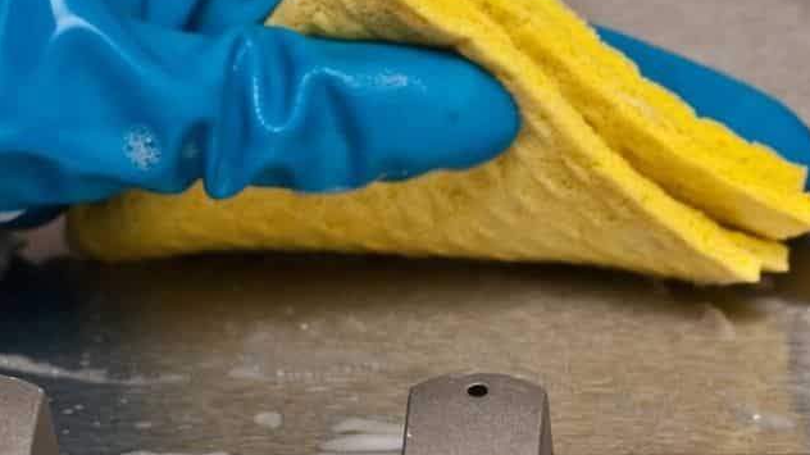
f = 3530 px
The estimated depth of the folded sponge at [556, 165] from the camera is 0.595 m.
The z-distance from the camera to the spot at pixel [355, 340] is 0.611 m.
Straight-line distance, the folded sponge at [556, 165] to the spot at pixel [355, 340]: 0.049 m.
